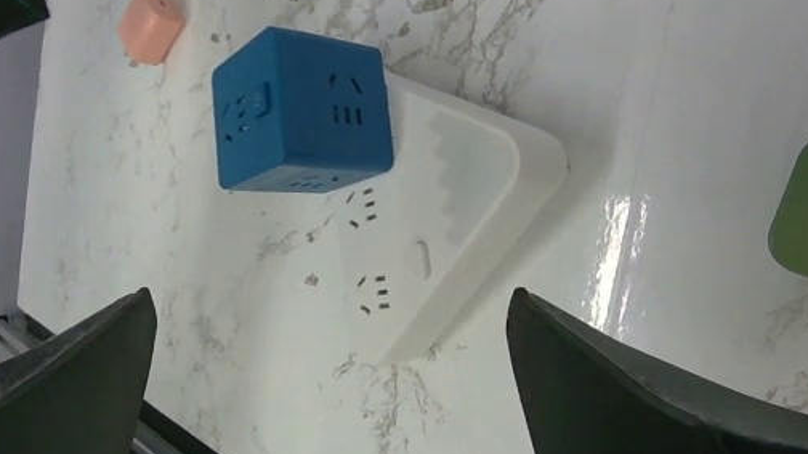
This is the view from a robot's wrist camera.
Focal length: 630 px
If the image's left-right axis were kept as is, which side of the pink block seen at column 153, row 23 would the blue cube socket be on: left or right? Format: JSON
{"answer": "right"}

Right or left: which direction should I push the pink block seen at column 153, row 23 to widen its gap from the photo's centre line? Format: JSON
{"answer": "left"}

If someone said the blue cube socket is farther from the camera than the pink block seen at column 153, row 23, would they be right or wrong? Format: JSON
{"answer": "wrong"}

Suppose a depth-based mist overlay is applied to the picture. Which of the blue cube socket or the pink block seen at column 153, row 23 would be hidden less by the mist? Format: JSON
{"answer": "the blue cube socket"}

